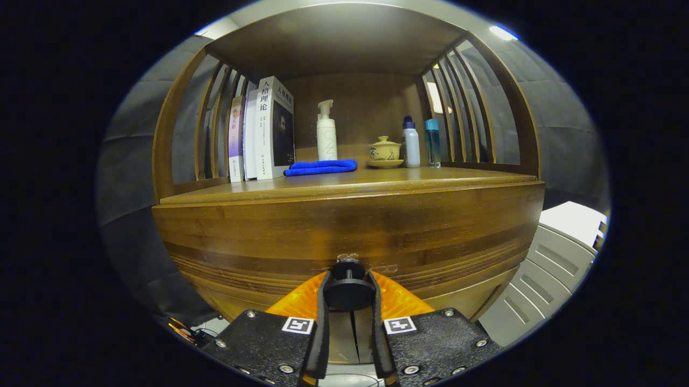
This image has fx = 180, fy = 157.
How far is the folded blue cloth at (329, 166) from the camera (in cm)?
36.0
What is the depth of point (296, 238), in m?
0.14
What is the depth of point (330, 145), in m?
0.37
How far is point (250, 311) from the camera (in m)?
0.07
